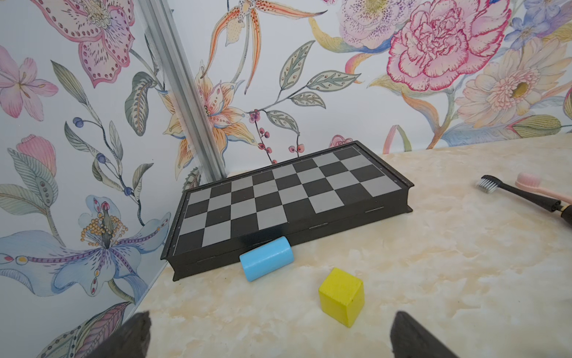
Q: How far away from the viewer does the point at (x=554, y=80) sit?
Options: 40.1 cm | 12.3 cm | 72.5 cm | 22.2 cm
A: 40.1 cm
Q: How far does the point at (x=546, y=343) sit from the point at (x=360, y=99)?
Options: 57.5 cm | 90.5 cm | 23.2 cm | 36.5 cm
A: 36.5 cm
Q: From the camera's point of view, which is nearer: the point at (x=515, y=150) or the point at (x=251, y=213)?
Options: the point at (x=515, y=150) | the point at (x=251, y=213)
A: the point at (x=251, y=213)
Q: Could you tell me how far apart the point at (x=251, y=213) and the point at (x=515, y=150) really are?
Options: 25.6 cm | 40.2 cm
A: 40.2 cm
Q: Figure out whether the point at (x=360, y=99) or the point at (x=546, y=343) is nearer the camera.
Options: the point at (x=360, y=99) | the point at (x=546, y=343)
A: the point at (x=546, y=343)
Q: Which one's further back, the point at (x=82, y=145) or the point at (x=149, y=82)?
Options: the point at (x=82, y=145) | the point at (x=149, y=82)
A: the point at (x=149, y=82)
